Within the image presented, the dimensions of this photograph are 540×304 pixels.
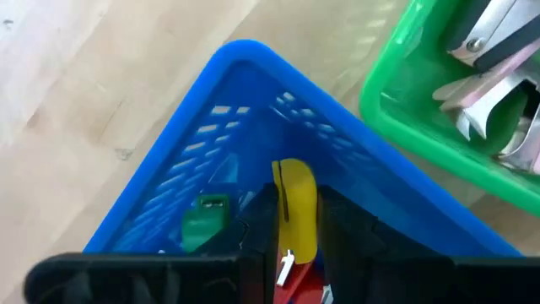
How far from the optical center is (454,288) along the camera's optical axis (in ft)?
0.116

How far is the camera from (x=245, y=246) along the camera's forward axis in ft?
0.201

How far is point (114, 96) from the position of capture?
0.123 m

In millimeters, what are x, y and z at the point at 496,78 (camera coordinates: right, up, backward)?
(81, 27, -98)

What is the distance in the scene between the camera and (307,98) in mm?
64

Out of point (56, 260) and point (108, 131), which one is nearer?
point (56, 260)

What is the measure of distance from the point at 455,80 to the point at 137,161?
146 millimetres

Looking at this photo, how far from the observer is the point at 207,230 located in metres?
0.122

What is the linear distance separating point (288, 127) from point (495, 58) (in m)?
0.082

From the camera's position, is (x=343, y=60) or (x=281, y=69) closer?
(x=281, y=69)

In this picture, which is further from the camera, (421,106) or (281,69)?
(421,106)

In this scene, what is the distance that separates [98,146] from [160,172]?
0.076m

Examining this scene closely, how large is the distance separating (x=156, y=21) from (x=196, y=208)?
0.083 m

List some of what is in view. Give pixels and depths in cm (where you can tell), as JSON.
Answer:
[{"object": "small yellow stapler", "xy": [294, 190], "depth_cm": 9.9}, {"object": "blue bin", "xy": [211, 110]}]

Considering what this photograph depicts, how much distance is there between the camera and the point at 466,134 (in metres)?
0.100

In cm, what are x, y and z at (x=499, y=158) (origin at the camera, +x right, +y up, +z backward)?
(9.0, -0.1, -10.6)

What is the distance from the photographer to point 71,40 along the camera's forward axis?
11.8cm

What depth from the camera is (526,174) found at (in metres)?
0.106
